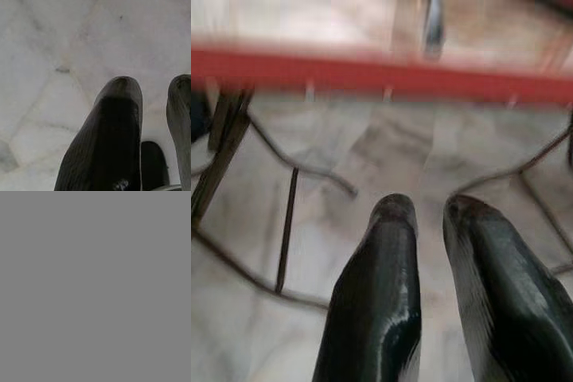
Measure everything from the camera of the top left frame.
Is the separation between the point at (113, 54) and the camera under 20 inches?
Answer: no
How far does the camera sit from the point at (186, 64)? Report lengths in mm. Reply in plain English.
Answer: From the viewpoint of this photo, the point at (186, 64) is 679 millimetres away.
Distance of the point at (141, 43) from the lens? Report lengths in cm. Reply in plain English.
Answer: From the viewpoint of this photo, the point at (141, 43) is 70.0 centimetres away.
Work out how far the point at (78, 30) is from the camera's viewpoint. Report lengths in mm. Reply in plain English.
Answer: Measured from the camera, the point at (78, 30) is 727 millimetres away.
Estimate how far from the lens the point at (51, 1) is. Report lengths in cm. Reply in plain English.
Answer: Seen from the camera, the point at (51, 1) lies at a depth of 74.6 centimetres.
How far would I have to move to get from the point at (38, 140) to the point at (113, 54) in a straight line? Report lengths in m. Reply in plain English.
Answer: The point at (38, 140) and the point at (113, 54) sit about 0.256 metres from each other.
